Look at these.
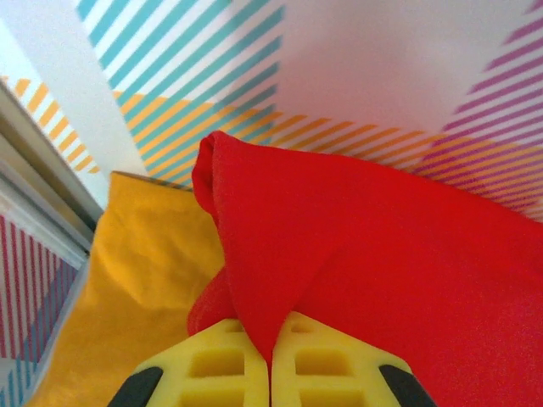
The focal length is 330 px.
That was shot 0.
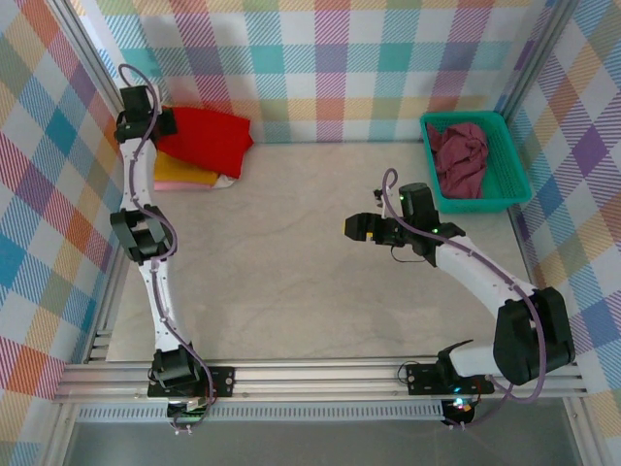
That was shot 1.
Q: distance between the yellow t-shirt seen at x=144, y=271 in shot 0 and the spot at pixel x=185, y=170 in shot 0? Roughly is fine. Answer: It's about 0.08 metres.
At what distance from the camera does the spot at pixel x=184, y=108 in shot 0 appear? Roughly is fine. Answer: Close to 0.18 metres.
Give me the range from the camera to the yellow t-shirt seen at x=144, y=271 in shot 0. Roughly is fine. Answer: The yellow t-shirt seen at x=144, y=271 in shot 0 sits about 0.23 metres away.
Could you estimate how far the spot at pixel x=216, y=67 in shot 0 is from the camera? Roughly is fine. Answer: It's about 0.15 metres away.
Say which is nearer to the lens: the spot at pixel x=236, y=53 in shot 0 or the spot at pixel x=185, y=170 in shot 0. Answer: Going with the spot at pixel x=236, y=53 in shot 0.
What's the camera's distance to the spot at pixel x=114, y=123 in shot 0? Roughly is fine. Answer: I'd estimate 0.20 metres.
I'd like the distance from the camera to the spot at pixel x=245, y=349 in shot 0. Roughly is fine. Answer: That's 0.07 metres.
